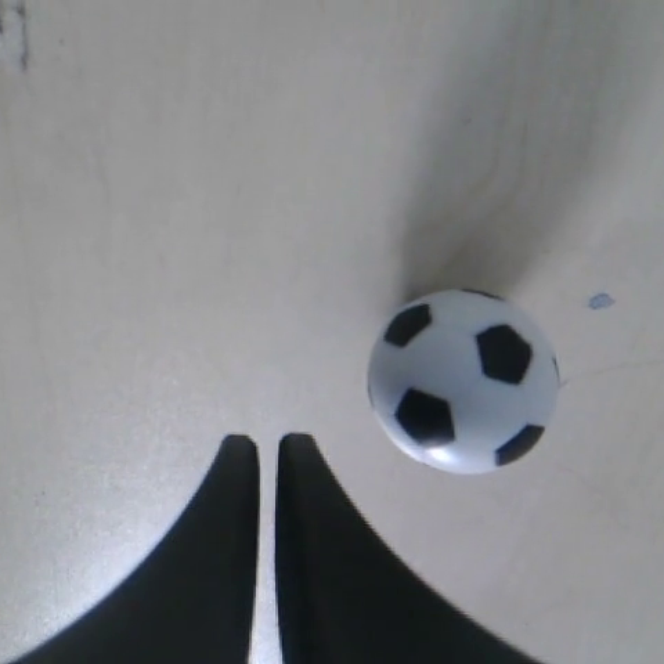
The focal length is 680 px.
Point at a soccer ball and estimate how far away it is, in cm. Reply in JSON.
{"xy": [464, 367], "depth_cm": 11.9}
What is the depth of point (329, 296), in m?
0.145
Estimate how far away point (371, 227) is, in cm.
13.5
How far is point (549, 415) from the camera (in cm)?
12.4
